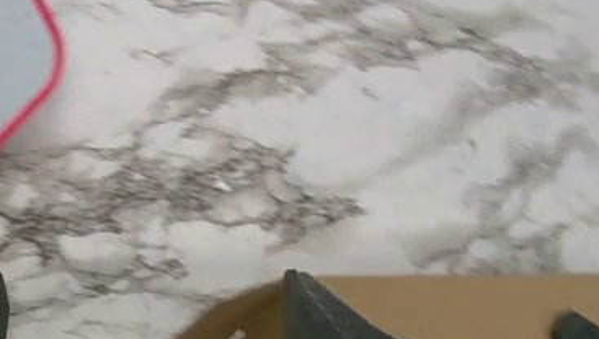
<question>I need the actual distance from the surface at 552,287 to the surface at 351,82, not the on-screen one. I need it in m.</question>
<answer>roughly 0.216 meters</answer>
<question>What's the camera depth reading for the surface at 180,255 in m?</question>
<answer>roughly 0.374 meters</answer>
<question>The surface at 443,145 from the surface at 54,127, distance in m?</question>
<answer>roughly 0.252 meters</answer>
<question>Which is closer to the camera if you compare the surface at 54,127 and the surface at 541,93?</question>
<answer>the surface at 54,127</answer>
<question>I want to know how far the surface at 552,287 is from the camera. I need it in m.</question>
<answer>roughly 0.295 meters</answer>
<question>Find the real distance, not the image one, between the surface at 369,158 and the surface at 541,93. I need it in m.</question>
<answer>roughly 0.164 meters</answer>
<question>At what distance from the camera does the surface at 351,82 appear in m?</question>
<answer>roughly 0.473 meters</answer>
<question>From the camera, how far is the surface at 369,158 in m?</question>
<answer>roughly 0.455 meters</answer>
